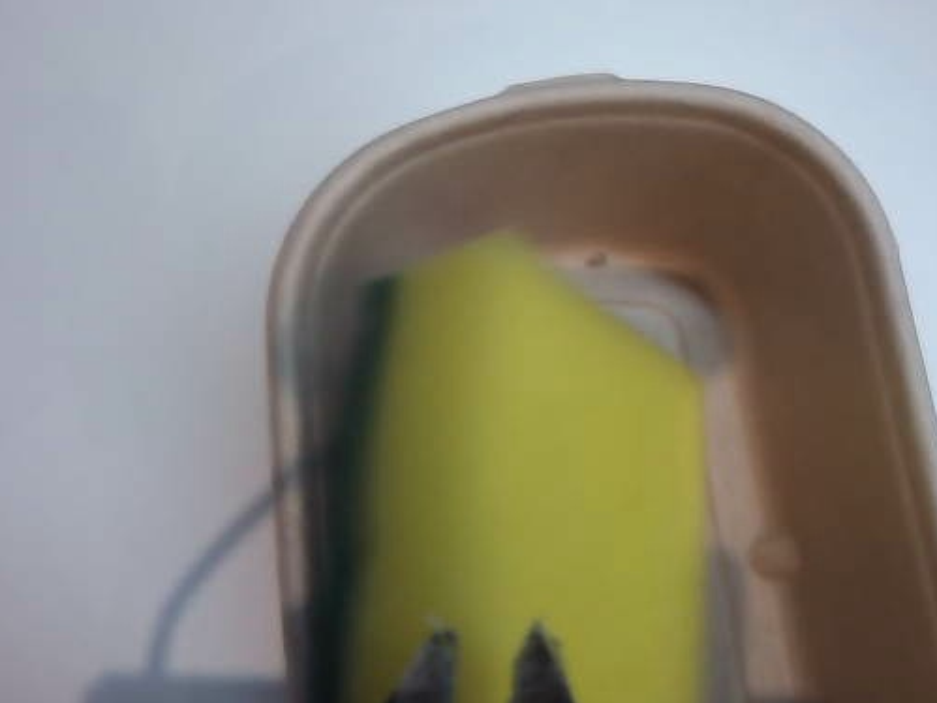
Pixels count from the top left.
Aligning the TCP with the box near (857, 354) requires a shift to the right.
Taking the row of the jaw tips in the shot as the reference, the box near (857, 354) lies above it.
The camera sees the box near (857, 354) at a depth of 16.2 cm.
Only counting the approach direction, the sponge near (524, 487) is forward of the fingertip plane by 4.4 cm.
